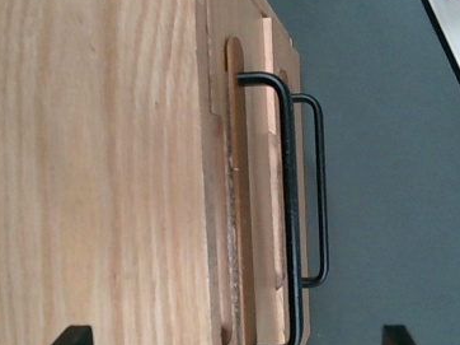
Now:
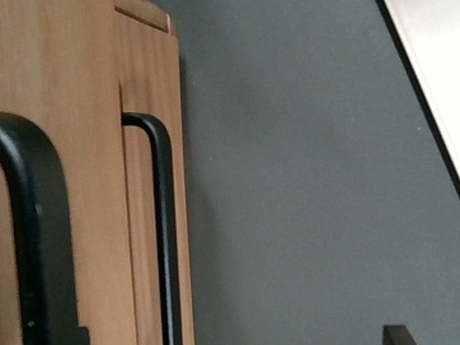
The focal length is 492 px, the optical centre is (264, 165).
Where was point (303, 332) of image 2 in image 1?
[384, 260]
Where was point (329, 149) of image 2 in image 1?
[403, 129]
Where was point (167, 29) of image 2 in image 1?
[290, 48]
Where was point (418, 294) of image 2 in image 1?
out of view
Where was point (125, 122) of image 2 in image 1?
[294, 100]
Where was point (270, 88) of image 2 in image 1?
[360, 88]
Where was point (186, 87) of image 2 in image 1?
[300, 88]
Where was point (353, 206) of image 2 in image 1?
[420, 168]
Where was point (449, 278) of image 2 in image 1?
out of view
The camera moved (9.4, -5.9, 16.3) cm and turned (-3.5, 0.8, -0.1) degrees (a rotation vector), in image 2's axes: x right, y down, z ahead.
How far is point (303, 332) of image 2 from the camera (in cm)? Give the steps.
Same point in image 1: (384, 260)
Lens distortion: small
Corrected for the turn = (384, 260) rotated by (3.5, -0.8, 0.1) degrees = (375, 229)
Parallax in y = 229 - 332 = -103 px
Pixels from centre = 229 - 165 = 64 px
Depth = (focal length * move down - pixels from centre * move ahead) / parallax = (492 * (-5.9) - 64 * 16.3) / (-103) = (-2902.8 - 1043.2) / (-103) = -3946 / (-103) = 38.3 cm
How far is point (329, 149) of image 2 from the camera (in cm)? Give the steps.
Same point in image 1: (403, 129)
Lens distortion: small
Corrected for the turn = (403, 129) rotated by (3.5, -0.8, 0.1) degrees = (397, 99)
Parallax in x = 397 - 329 = 68 px
Pixels from centre = 397 - 264 = 133 px
Depth = (focal length * move right - pixels from centre * move ahead) / parallax = (492 * 9.4 - 133 * 16.3) / 68 = (4624.8 - 2167.9) / 68 = 2456.9 / 68 = 36.1 cm
